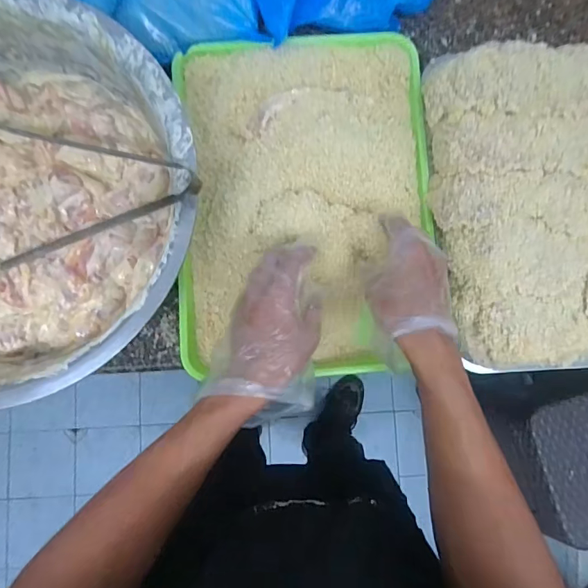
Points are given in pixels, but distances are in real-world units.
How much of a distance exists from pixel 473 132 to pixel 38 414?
1.42m

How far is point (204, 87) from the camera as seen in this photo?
52.0 cm

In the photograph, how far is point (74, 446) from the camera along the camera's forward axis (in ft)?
4.39

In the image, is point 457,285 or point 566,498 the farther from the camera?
point 566,498

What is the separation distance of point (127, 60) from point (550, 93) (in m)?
0.44

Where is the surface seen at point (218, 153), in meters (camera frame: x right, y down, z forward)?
(-0.089, -0.167, 0.506)

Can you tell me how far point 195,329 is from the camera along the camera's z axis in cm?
49.9

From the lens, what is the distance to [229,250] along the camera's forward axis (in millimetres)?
488

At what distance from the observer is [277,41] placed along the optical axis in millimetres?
497

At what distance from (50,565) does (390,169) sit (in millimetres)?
480

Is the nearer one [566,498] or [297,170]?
[297,170]

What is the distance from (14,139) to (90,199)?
0.11 m

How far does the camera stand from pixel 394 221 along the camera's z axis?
0.42 m

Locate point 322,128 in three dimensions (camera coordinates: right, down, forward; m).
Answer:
(0.033, -0.188, 0.484)

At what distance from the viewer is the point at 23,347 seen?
475 millimetres

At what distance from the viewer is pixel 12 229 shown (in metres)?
0.47

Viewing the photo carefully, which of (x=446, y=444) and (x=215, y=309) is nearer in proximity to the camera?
(x=446, y=444)

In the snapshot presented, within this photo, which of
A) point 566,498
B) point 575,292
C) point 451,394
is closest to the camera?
point 451,394

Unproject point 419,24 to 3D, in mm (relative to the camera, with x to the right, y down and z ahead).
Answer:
(167, -360, 568)

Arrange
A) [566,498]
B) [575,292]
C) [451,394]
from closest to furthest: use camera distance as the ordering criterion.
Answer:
[451,394]
[575,292]
[566,498]

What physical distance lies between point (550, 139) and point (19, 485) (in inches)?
63.68

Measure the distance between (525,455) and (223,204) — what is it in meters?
0.75

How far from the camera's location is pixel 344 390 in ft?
4.40
